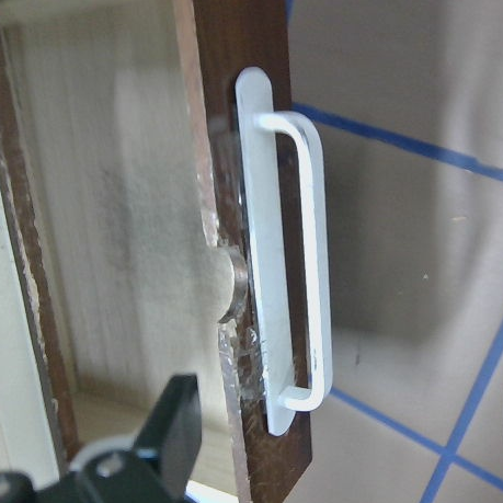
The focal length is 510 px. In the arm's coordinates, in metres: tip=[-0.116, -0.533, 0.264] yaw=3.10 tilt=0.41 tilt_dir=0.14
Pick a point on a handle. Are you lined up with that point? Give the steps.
Handle: pixel (259, 123)
Where the gripper would land: (467, 228)
Gap right in the picture ≈ -0.078 m
Gap up in the picture ≈ 0.078 m
Picture right, in the arm's axes = (cos(yaw), sin(yaw)) = (cos(3.10), sin(3.10)) = (-0.999, 0.042)
Picture up, in the arm's axes = (-sin(yaw), cos(yaw)) = (-0.042, -0.999)
Move = gap right · picture right + gap up · picture up = -0.078 · (-0.999, 0.042) + 0.078 · (-0.042, -0.999) = (0.075, -0.081) m
Goal = tip + move = (-0.116, -0.533) + (0.075, -0.081) = (-0.041, -0.614) m
Distance to move = √(0.075² + (-0.081)²) = 0.110 m
Lined up (within 0.02 m)? 0.110 ≥ 0.02, so no
